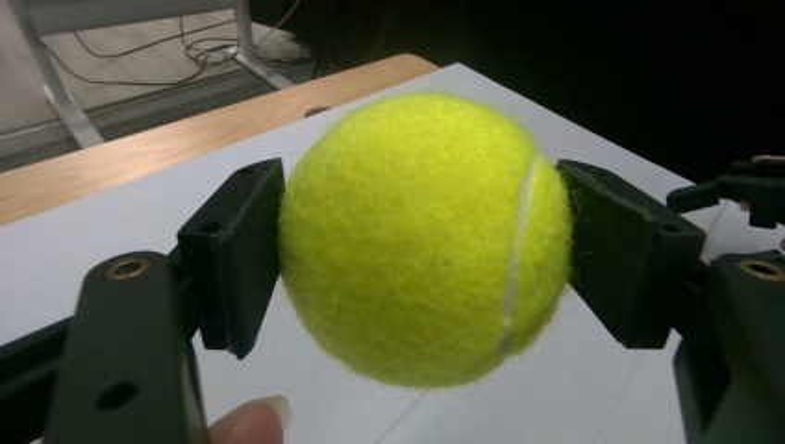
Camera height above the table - 0.250 m.
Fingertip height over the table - 0.179 m.
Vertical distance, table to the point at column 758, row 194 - 0.078 m.
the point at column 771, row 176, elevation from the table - 0.086 m.
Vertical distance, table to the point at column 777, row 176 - 0.088 m.
